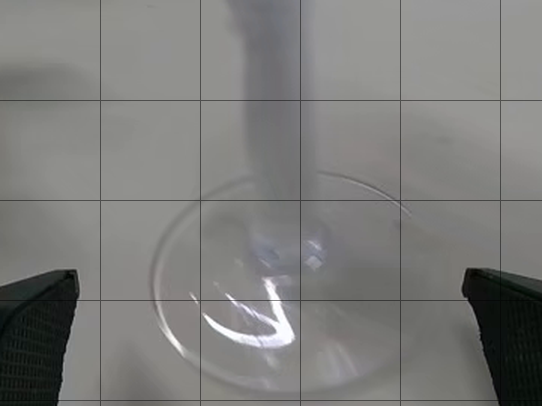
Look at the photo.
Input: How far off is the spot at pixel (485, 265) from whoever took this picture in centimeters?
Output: roughly 13.5 cm
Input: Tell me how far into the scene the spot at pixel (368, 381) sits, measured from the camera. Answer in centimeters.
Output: roughly 11.6 cm
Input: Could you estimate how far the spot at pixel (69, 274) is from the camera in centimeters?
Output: roughly 9.7 cm
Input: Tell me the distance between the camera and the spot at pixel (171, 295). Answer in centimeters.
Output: roughly 13.6 cm
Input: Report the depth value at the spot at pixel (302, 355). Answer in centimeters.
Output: roughly 12.3 cm
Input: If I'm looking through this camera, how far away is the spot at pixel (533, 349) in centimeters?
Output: roughly 8.4 cm
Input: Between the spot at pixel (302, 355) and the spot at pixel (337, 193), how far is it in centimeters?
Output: roughly 4.7 cm
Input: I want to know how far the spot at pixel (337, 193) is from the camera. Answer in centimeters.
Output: roughly 15.4 cm
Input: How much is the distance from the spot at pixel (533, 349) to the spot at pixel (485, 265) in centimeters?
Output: roughly 5.2 cm
